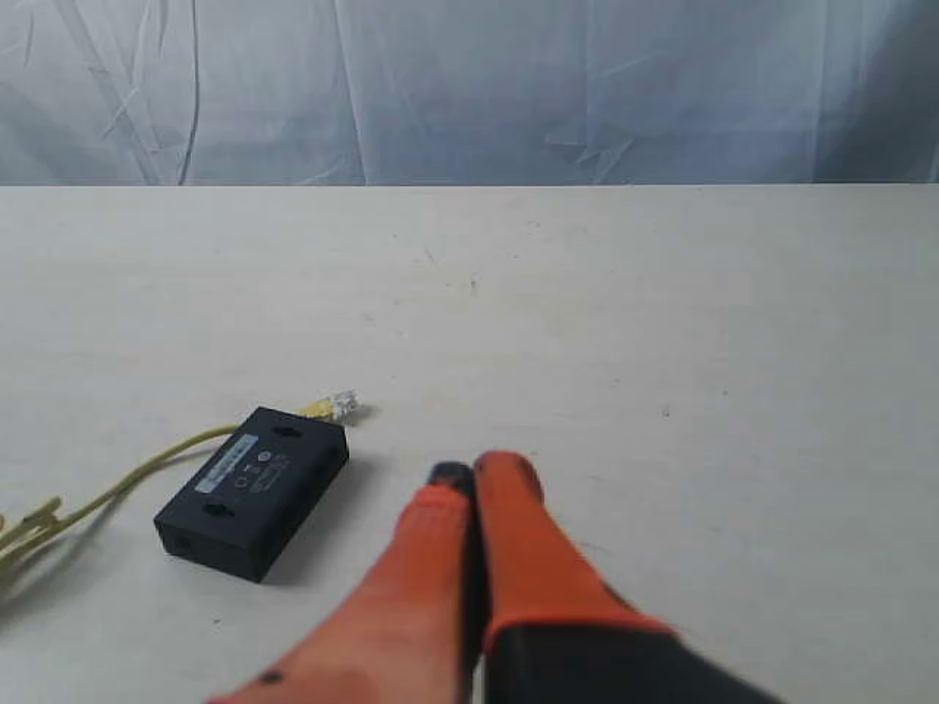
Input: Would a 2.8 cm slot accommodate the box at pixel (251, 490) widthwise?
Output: no
